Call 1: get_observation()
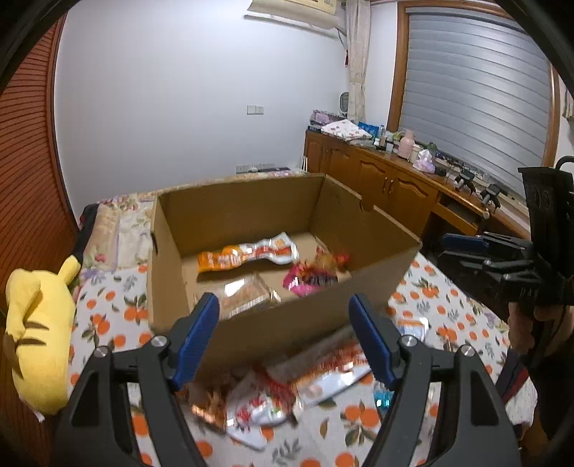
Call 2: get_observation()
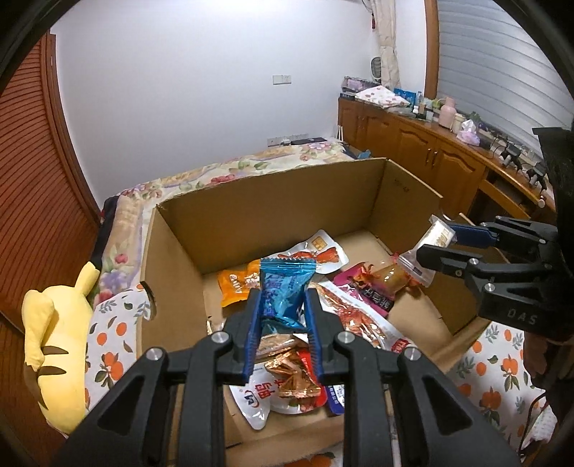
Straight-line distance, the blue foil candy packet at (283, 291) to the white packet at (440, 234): 13.4 centimeters.
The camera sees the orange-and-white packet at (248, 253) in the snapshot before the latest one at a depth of 36.4 centimeters.
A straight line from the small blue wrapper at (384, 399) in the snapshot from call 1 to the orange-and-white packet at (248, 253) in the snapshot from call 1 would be 29.9 centimeters long.
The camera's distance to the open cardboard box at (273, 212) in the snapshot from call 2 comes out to 27.0 centimeters.
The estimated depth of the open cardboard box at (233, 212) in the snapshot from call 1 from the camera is 36.7 centimeters.
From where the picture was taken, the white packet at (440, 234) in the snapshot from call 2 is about 14.7 centimeters away.
